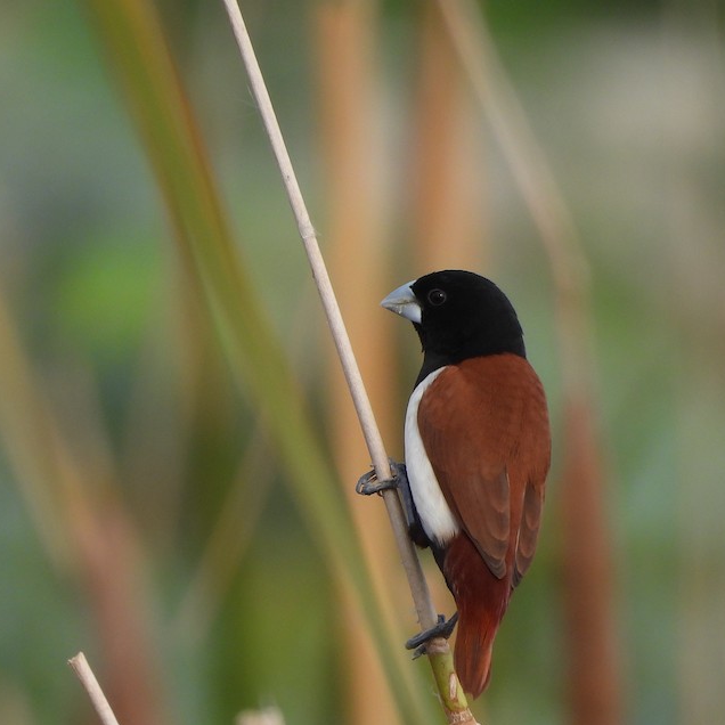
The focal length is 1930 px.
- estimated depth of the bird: 0.514 m
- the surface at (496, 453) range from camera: 0.518 m
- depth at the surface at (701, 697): 0.737 m
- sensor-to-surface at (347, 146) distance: 0.674 m
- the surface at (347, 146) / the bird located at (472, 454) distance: 0.199 m
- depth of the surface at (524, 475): 0.518 m
